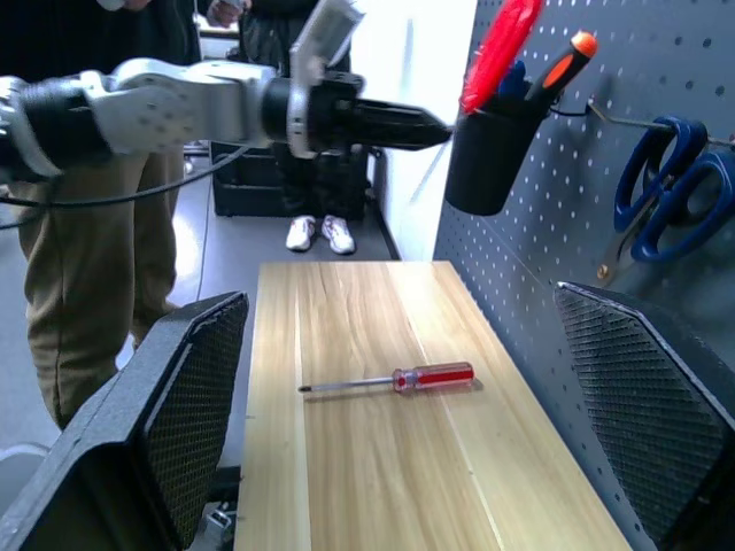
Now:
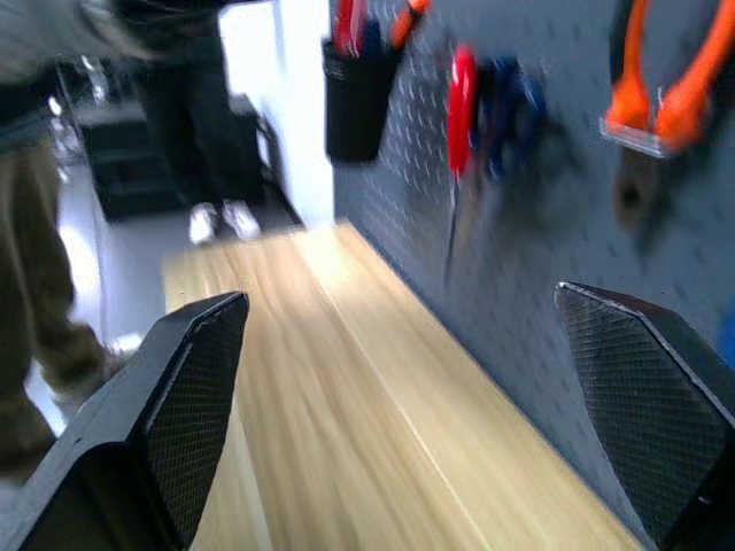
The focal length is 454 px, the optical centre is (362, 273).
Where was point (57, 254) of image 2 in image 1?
[167, 243]
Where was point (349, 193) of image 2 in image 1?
[453, 229]
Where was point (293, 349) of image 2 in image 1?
[371, 389]
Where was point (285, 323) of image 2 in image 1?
[367, 358]
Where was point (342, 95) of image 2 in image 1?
[476, 135]
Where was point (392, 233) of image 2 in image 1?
[495, 283]
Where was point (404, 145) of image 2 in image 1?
[529, 193]
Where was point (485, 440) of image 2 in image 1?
out of view
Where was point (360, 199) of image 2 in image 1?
[463, 237]
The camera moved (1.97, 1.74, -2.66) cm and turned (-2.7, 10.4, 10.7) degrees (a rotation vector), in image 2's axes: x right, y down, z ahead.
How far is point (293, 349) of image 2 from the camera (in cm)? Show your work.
Match in image 1: (371, 389)
Lens distortion: small
Without the rotation = (371, 389) rotated by (2.7, -10.4, -10.7) degrees = (308, 371)
Disparity in y = 371 - 349 = 22 px
Pixels from centre = 371 - 273 = 98 px
Depth = (focal length · move down - pixels from centre · move ahead) / disparity = (454 · 1.74 - 98 · (-2.66)) / 22 = (789.96 - (-260.68)) / 22 = 1050.64 / 22 = 47.8 cm
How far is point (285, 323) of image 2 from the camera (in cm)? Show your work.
Match in image 1: (367, 358)
Lens distortion: small
Without the rotation = (367, 358) rotated by (2.7, -10.4, -10.7) degrees = (298, 342)
Disparity in y = 342 - 323 = 19 px
Pixels from centre = 342 - 273 = 69 px
Depth = (focal length · move down - pixels from centre · move ahead) / disparity = (454 · 1.74 - 69 · (-2.66)) / 19 = (789.96 - (-183.54)) / 19 = 973.5 / 19 = 51.2 cm
